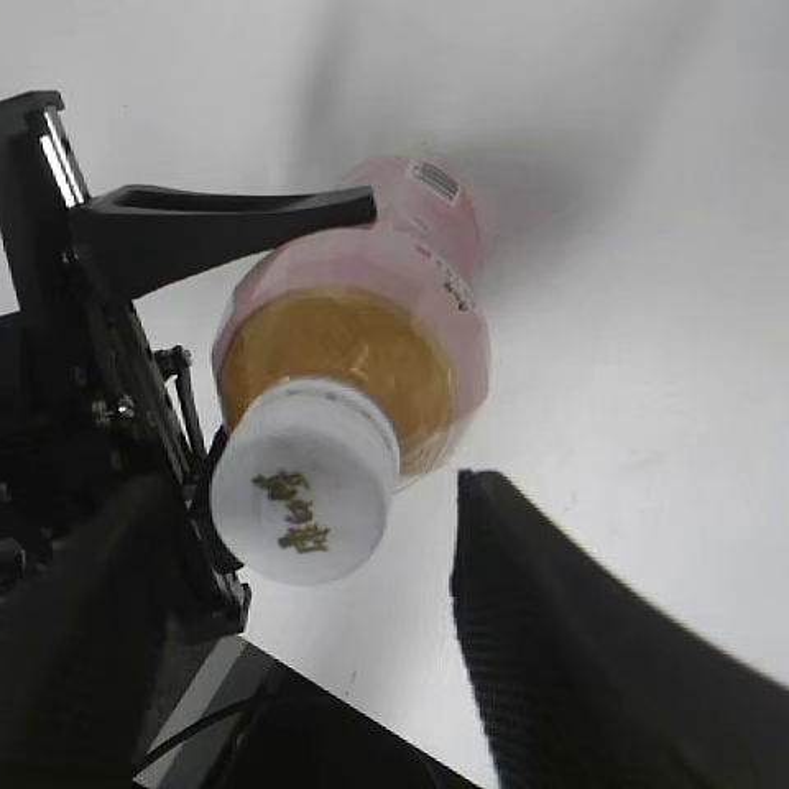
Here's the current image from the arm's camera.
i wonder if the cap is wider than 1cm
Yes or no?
yes
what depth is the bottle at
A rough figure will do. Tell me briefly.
Looks like 16cm.
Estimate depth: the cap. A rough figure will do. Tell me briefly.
Roughly 13cm.
